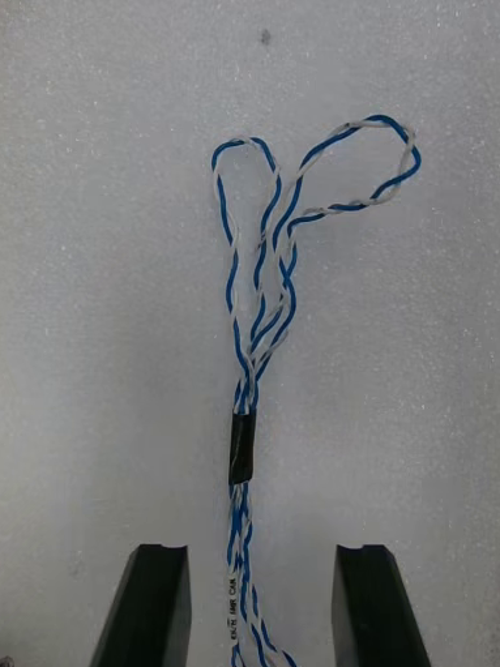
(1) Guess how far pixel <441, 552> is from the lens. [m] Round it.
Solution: 0.14
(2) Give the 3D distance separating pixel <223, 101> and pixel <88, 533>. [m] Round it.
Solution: 0.12
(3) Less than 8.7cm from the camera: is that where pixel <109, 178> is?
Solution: No
